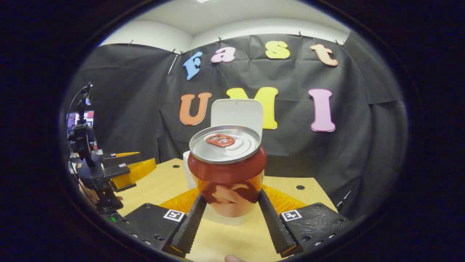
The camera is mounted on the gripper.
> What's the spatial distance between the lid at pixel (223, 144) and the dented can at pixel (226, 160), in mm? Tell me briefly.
It comes to 17 millimetres.
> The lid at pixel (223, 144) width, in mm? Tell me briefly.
That'd be about 55 millimetres.
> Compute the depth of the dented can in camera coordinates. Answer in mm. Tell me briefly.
It's 72 millimetres away.
